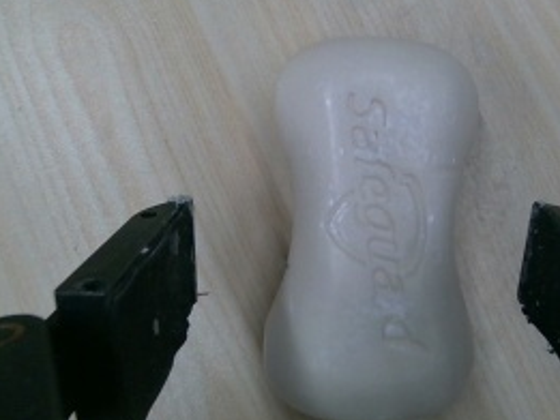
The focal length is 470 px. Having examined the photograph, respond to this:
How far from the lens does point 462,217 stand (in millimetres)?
133

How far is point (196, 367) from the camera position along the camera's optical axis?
13.4 cm

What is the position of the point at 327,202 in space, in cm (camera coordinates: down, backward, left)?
(-0.2, -10.5, -1.1)

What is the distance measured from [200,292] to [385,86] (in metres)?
0.075

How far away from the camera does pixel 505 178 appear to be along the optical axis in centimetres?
13.3

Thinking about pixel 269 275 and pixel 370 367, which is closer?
pixel 370 367

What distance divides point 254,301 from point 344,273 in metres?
0.038

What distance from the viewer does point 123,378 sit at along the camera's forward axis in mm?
68

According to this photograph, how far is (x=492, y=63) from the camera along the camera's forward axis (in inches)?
5.26

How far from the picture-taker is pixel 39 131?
0.136 meters

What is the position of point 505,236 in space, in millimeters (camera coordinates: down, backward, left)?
(8, -132, -66)

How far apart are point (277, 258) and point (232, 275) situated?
0.044ft

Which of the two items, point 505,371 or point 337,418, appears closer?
point 337,418

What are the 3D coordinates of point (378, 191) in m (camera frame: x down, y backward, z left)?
(-0.004, -0.104, -0.022)

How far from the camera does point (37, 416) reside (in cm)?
5.1

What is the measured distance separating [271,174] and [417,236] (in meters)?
0.048

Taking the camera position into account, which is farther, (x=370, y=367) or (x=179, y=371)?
(x=179, y=371)

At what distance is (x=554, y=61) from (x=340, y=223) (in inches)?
3.51

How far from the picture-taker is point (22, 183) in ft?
0.444

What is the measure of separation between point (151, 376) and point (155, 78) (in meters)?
0.089

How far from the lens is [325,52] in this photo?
110 mm
